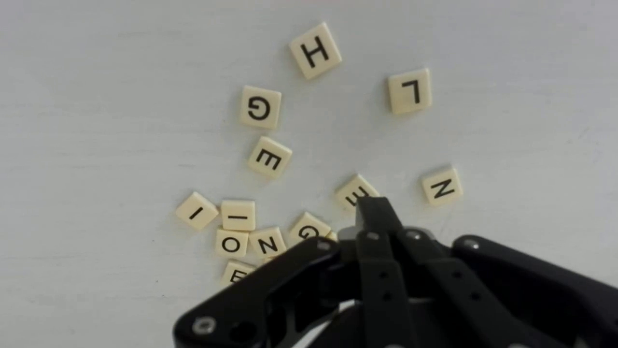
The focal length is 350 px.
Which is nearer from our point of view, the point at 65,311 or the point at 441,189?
the point at 441,189

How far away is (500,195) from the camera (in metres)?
0.199

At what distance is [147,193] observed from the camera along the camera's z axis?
0.198 meters

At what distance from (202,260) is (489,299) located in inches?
6.89

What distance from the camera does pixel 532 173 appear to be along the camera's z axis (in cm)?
19.3

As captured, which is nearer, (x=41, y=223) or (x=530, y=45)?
(x=530, y=45)

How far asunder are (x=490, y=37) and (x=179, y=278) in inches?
8.66

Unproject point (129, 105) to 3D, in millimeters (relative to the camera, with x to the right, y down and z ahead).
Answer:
(-89, -35, 174)

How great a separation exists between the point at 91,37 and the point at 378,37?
129 mm

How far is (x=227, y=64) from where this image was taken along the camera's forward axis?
16.4cm

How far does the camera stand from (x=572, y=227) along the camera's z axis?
0.210 meters

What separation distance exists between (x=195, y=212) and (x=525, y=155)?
0.181 metres

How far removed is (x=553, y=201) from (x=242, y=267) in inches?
7.28

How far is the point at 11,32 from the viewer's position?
158 millimetres

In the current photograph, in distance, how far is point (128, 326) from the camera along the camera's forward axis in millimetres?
251

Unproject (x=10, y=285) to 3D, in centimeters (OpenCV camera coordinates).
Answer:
(-19.7, 7.1, 23.3)

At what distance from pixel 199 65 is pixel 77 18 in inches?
2.13

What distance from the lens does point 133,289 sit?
0.765 feet

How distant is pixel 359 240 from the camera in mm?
126

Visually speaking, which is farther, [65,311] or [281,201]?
[65,311]

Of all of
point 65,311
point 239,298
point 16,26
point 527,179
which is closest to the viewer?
point 239,298

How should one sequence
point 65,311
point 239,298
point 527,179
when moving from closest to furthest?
point 239,298
point 527,179
point 65,311

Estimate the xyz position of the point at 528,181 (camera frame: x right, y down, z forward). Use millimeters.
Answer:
(119, 3, 195)
